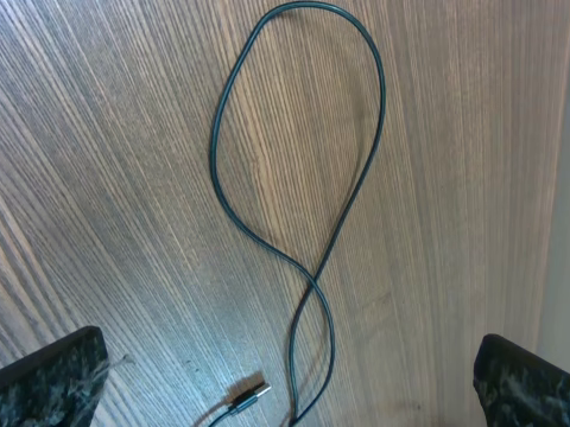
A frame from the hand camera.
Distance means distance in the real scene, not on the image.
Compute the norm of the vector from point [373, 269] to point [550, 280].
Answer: 36.1 centimetres
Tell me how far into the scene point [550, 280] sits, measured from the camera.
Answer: 52.7 centimetres
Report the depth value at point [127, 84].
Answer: 19.2 centimetres
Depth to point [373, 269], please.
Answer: 32.9 centimetres
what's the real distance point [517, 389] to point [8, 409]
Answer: 9.5 centimetres
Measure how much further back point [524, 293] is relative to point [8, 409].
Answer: 43.9 centimetres
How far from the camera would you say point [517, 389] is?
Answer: 7.7 centimetres
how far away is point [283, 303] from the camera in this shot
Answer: 28.6 centimetres
